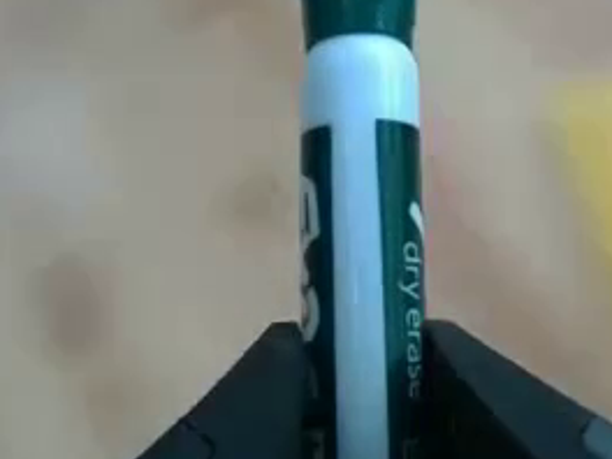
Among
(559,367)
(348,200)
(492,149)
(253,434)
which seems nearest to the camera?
(253,434)

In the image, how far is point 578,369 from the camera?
20.6 cm

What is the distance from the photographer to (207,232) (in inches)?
9.00

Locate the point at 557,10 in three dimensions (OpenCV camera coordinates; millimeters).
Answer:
(81, -70, 242)

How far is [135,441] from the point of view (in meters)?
0.211

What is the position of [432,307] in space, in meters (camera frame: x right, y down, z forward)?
(0.036, 0.022, 0.215)

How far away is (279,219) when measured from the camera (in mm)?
228

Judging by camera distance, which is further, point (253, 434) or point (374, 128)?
point (374, 128)

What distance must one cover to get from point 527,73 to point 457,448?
17.4 centimetres

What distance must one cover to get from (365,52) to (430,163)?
134mm

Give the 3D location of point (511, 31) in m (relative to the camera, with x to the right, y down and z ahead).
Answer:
(0.066, -0.063, 0.241)

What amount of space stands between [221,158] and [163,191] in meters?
0.021

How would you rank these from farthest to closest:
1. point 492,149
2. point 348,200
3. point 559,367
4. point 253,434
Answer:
1. point 492,149
2. point 559,367
3. point 348,200
4. point 253,434

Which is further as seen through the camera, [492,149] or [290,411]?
[492,149]

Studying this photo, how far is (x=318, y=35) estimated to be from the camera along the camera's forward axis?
0.102 metres

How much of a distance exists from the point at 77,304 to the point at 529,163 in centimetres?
14.2

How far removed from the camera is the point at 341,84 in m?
0.098

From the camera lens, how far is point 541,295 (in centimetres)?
21.4

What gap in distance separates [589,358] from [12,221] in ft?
0.578

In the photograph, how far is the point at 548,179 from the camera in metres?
0.224

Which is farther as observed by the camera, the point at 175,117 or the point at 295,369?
the point at 175,117

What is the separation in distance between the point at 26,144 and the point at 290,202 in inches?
3.52

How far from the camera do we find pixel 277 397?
8.0 cm
